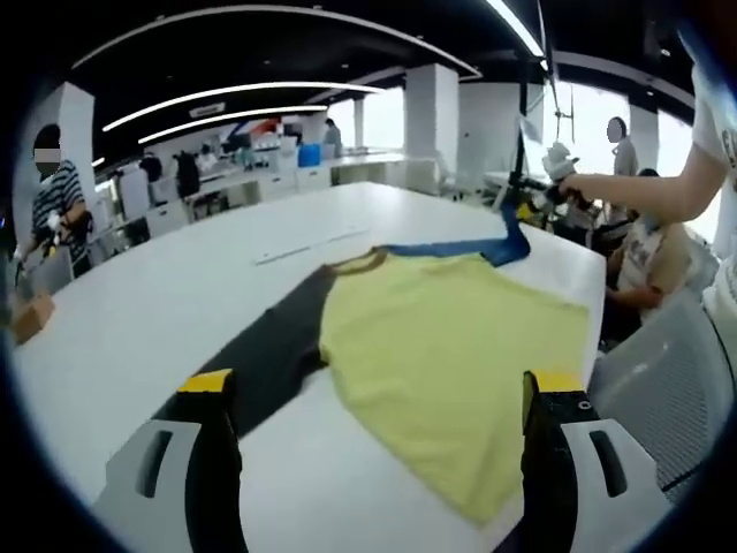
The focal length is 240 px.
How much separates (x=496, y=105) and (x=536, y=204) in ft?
14.750

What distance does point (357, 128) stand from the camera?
5.200 meters

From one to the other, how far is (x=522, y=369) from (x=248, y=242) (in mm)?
646

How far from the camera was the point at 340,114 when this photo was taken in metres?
5.371

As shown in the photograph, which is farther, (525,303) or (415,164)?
(415,164)

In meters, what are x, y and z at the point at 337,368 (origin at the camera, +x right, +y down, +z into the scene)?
(-0.045, 0.107, 0.254)

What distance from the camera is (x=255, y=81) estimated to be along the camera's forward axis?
3.162 metres

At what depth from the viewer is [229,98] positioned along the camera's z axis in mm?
3524

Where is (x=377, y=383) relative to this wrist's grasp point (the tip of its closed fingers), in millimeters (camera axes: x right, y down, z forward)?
(1, 66, 111)

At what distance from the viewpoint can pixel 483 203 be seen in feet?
8.059

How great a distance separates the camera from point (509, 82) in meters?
2.968

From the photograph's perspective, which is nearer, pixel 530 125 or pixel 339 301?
pixel 339 301

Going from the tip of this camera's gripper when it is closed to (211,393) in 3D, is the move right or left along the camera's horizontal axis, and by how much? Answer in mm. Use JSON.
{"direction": "left", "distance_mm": 68}

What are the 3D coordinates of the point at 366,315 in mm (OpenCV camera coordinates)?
(-16, 60, 331)

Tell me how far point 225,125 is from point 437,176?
5051 mm

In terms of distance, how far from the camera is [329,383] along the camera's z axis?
238mm

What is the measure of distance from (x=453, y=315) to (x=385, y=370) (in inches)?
5.22

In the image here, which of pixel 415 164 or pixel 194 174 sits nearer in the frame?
pixel 194 174

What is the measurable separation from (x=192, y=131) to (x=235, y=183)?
13.958 feet

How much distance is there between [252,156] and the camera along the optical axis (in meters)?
4.531

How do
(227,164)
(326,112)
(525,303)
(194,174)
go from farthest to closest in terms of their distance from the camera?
1. (326,112)
2. (227,164)
3. (194,174)
4. (525,303)

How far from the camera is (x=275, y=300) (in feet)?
1.200

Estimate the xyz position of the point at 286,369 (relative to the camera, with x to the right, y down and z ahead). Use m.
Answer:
(-0.105, 0.112, 0.248)

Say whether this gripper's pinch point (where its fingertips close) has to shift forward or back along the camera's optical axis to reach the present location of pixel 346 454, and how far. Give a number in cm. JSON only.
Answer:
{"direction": "forward", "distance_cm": 4.6}

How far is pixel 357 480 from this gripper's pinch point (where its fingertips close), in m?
0.128

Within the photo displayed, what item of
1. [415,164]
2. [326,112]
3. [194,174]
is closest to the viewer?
[194,174]

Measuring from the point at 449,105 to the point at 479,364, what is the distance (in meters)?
4.568
